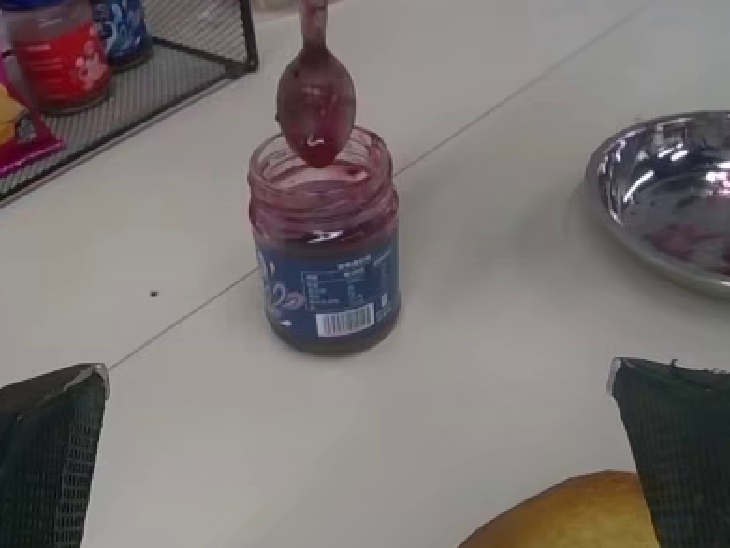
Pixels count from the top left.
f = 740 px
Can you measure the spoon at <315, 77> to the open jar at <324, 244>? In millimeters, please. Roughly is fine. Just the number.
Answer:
58
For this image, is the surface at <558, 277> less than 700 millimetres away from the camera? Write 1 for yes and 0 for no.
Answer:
1
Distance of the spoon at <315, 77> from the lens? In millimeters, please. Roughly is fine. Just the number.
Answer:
260
